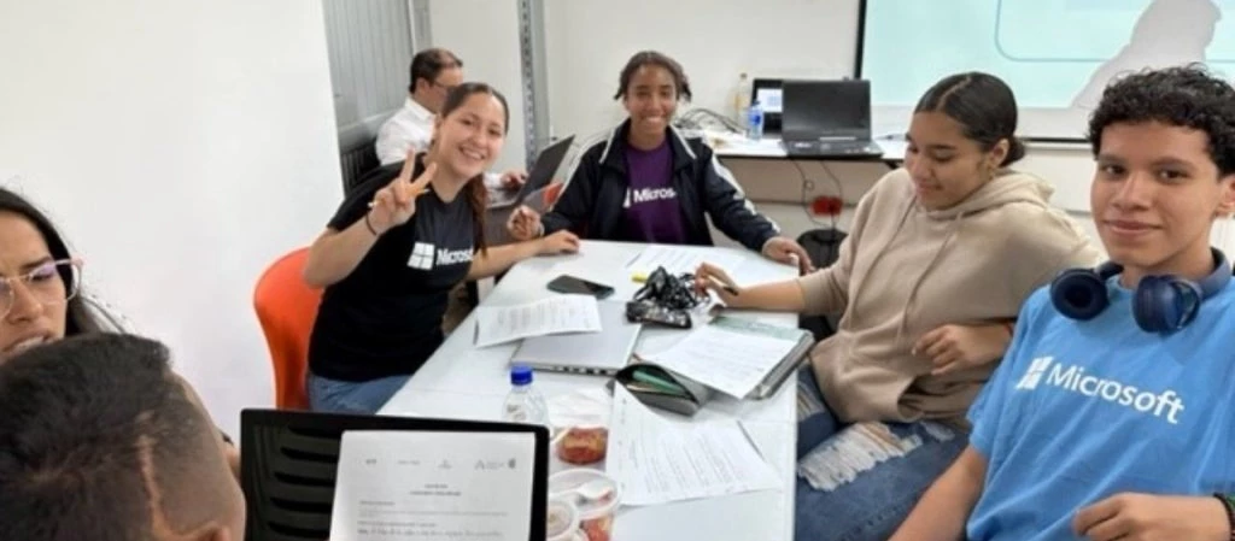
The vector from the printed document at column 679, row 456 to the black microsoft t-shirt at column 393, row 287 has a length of 0.79 meters.
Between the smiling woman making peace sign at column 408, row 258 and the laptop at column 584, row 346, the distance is 0.41 meters.
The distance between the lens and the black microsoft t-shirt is 2.11 meters.
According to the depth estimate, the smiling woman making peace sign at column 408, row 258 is 2.07 meters from the camera.
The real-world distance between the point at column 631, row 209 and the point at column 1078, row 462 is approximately 1.49 meters.
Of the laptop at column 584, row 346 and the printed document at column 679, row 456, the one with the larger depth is the laptop.
